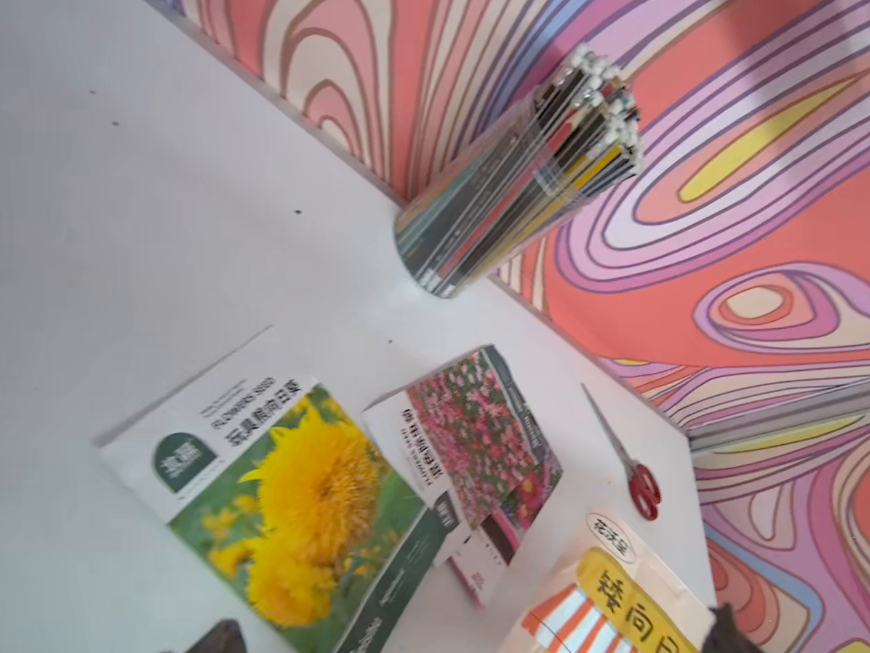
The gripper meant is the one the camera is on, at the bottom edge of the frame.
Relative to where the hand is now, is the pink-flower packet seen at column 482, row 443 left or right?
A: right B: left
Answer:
A
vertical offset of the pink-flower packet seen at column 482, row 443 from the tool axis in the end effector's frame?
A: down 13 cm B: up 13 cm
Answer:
A
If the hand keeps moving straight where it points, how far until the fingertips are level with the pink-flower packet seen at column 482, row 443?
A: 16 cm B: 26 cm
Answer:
B
